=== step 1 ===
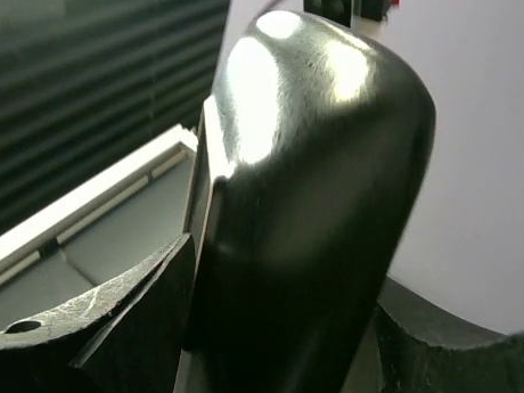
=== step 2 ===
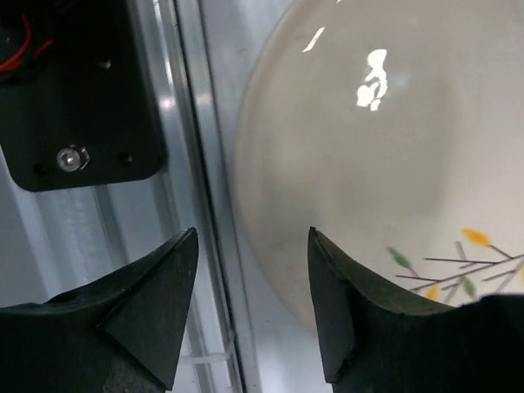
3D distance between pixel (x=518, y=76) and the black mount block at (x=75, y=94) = 0.184 m.
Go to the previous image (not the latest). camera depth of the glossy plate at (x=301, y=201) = 0.092 m.
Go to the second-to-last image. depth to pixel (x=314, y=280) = 0.093 m.
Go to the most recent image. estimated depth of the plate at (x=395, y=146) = 0.146 m.
